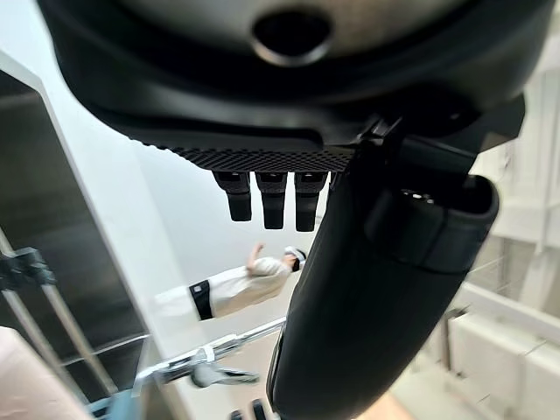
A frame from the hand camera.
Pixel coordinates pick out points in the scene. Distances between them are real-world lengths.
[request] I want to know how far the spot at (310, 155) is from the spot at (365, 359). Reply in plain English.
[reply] Between the spot at (310, 155) and the spot at (365, 359), the distance is 2 in.
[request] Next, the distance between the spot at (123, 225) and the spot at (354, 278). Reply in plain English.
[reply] From the spot at (123, 225) to the spot at (354, 278) it is 21 in.
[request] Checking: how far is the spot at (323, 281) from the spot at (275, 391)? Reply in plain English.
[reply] Taking depth into account, the spot at (323, 281) and the spot at (275, 391) are 2 in apart.
